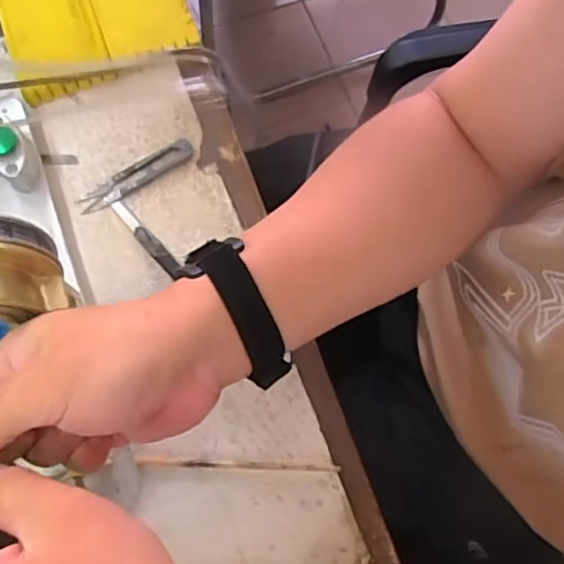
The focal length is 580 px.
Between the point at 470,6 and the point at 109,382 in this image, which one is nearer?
the point at 109,382

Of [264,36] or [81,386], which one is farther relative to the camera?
[264,36]

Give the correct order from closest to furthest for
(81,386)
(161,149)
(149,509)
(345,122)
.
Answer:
(81,386), (149,509), (161,149), (345,122)

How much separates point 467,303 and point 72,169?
1.121ft

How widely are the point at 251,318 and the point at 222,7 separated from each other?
1234 millimetres

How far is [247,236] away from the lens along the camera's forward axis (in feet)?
1.051

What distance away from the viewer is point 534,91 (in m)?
0.300

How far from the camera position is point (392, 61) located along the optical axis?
0.566m

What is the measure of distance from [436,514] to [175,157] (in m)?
0.374

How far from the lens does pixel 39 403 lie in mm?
258

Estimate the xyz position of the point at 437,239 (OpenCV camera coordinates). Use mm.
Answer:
(93, -26, 345)

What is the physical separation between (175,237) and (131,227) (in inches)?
1.37

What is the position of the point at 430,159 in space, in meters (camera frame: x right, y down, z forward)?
(0.088, -0.074, 0.341)

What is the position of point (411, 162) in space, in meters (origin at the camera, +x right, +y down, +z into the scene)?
(0.077, -0.071, 0.339)

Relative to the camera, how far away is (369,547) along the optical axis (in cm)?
39.0

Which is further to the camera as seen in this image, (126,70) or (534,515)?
(126,70)

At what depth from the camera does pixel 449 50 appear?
1.817 feet

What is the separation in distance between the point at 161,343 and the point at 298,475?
185 mm

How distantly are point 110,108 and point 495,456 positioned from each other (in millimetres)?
425

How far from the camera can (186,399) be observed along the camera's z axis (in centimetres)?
28.9

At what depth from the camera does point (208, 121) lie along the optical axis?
1.640 ft

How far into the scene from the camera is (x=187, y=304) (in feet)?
0.933

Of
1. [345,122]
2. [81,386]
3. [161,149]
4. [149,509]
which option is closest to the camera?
[81,386]
